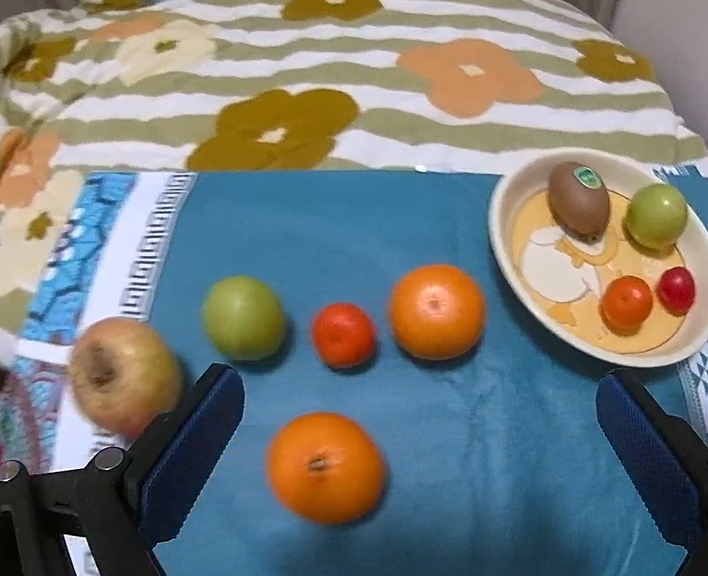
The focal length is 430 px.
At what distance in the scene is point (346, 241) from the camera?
0.32 metres

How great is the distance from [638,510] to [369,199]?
12.08 inches

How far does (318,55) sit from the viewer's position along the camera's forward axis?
773 millimetres

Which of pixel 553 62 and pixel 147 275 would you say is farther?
pixel 553 62

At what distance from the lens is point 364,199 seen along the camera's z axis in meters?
0.34

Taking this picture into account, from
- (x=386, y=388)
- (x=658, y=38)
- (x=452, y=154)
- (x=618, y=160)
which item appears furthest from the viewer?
(x=658, y=38)

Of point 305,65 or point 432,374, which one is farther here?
point 305,65

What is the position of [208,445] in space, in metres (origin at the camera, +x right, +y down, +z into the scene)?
(-0.036, 0.038, 0.094)

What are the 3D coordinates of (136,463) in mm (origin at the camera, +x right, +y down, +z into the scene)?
(-44, 35, 72)

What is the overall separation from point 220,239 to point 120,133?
1.918 feet

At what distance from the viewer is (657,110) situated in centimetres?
63.2

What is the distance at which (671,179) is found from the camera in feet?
1.09

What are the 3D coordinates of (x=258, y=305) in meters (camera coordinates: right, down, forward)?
(-0.055, 0.010, 0.240)

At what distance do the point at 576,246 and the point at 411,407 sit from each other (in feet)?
0.59

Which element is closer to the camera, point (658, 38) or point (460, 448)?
point (460, 448)

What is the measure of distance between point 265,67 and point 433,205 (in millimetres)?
634

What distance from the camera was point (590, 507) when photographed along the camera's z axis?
205 millimetres

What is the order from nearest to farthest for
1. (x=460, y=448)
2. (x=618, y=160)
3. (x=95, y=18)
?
(x=460, y=448) → (x=618, y=160) → (x=95, y=18)

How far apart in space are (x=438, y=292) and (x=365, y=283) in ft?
0.23

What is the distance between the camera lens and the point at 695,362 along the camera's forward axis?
24.3 centimetres

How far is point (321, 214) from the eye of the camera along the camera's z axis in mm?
332

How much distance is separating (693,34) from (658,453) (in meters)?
1.21

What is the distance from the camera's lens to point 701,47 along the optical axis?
668mm
